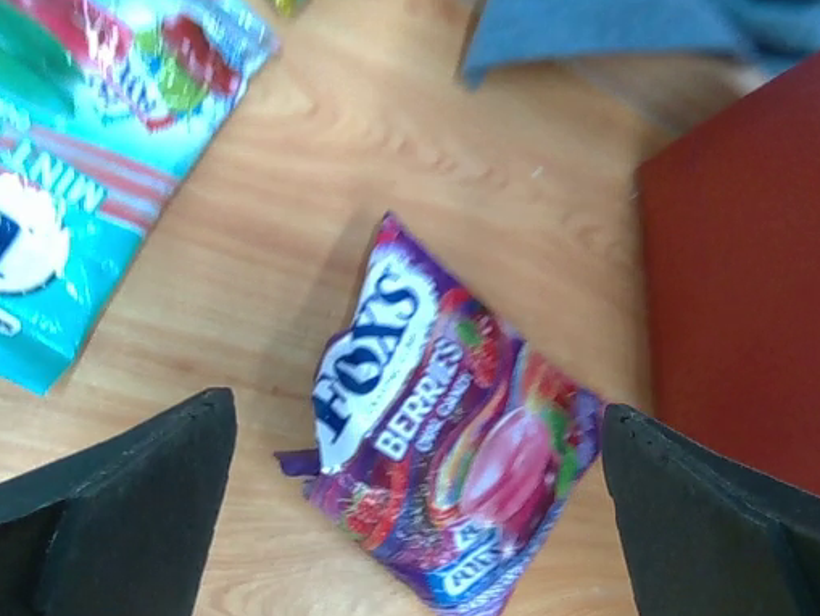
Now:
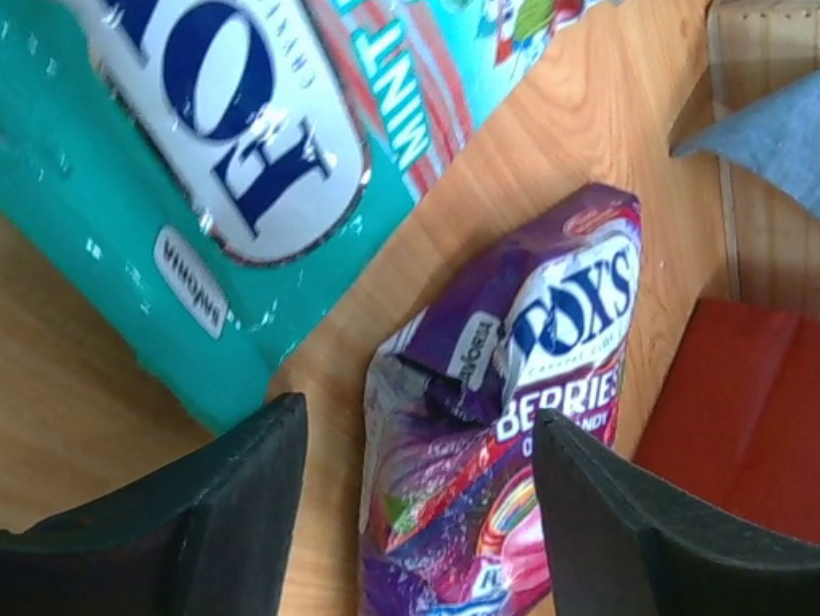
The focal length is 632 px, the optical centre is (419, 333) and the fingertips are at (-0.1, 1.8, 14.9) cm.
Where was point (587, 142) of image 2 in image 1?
[342, 129]
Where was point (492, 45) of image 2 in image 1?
[136, 126]
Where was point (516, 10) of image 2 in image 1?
[159, 100]
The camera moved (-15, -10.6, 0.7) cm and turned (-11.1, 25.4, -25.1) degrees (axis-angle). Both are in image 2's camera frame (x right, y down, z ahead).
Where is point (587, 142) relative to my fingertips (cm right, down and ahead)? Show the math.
Same point in image 1: (342, 129)
Lens distortion: small
With the camera's turn undone = (342, 129) rotated by (11.1, -25.4, 25.1) degrees = (163, -143)
Disparity in x = 163 - 587 = -424 px
Pixels from centre = 163 - 419 = -256 px
Depth = (focal length × move right - pixels from centre × move ahead) / disparity = (632 × (-15) - (-256) × 0.7) / (-424) = (-9480 - (-179.2)) / (-424) = -9300.8 / (-424) = 21.9 cm
Right of the camera = (x - centre x) × depth / focal length = (587 - 419) × 21.9 / 632 = 5.8 cm
Down from the camera = (y - centre y) × depth / focal length = (142 - 333) × 21.9 / 632 = -6.6 cm
Offset = (right, down, depth) - fingertips = (5.8, -6.6, 21.9) - (-0.1, 1.8, 14.9) = (5.9, -8.4, 7.0) cm
Is that point where the fingertips would close? no
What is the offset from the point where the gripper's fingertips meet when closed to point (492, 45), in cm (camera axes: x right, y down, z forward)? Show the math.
Same point in image 1: (136, 126)
Lens distortion: small
With the camera's turn undone = (136, 126) rotated by (11.1, -25.4, 25.1) degrees = (-148, -370)
Disparity in x = -148 - 492 = -640 px
Pixels from centre = -148 - 419 = -567 px
Depth = (focal length × move right - pixels from centre × move ahead) / disparity = (632 × (-15) - (-567) × 0.7) / (-640) = (-9480 - (-396.9)) / (-640) = -9083.1 / (-640) = 14.2 cm
Right of the camera = (x - centre x) × depth / focal length = (492 - 419) × 14.2 / 632 = 1.6 cm
Down from the camera = (y - centre y) × depth / focal length = (45 - 333) × 14.2 / 632 = -6.5 cm
Offset = (right, down, depth) - fingertips = (1.6, -6.5, 14.2) - (-0.1, 1.8, 14.9) = (1.7, -8.3, -0.7) cm
Is that point where the fingertips would close? no
